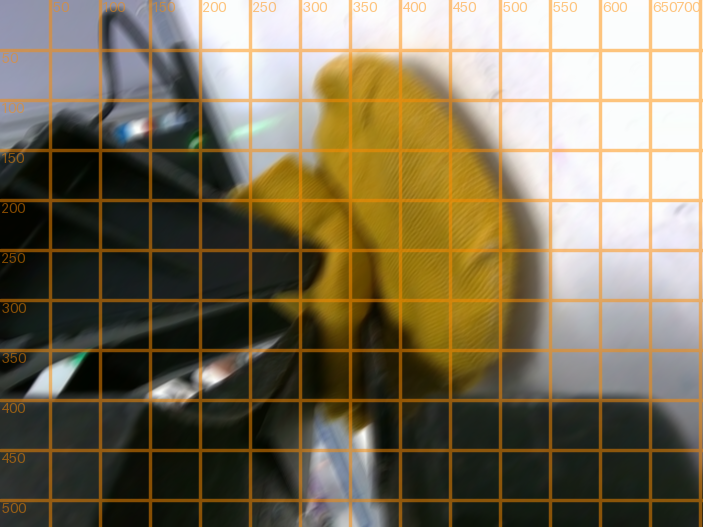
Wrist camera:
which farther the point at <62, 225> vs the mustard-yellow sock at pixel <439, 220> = The point at <62, 225>.
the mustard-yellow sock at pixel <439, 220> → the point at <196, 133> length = 0.33 metres.
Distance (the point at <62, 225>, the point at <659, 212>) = 0.14 metres.
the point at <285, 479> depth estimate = 0.07 metres.
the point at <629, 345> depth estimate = 0.06 metres.
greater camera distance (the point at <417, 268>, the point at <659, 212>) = The point at <417, 268>.
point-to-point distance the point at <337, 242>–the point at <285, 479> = 0.07 metres.
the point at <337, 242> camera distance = 0.13 metres.
